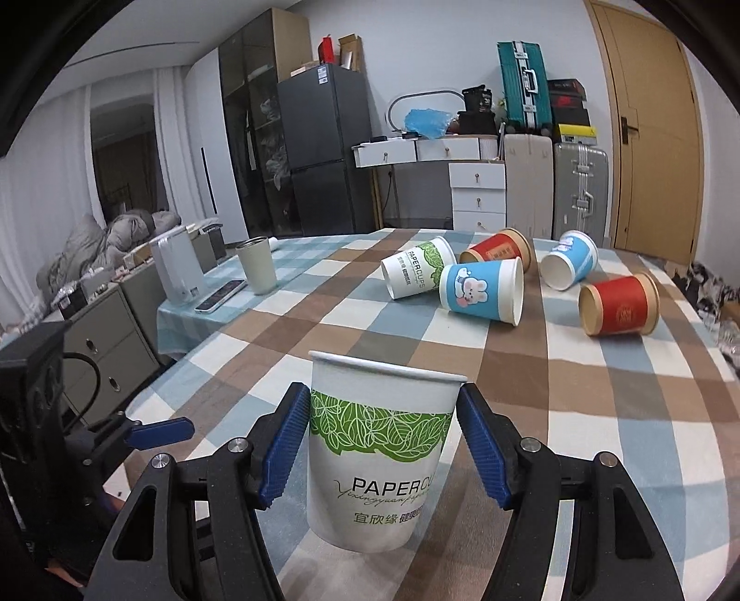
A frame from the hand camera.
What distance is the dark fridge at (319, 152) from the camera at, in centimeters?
177.1 centimeters.
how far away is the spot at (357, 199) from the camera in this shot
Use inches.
78.3 inches.
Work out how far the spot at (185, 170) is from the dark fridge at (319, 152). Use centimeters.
188.2 centimeters.
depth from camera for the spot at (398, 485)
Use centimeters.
9.2 centimeters.
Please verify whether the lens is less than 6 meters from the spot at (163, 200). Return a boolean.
True
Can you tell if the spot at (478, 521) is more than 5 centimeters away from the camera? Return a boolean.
True
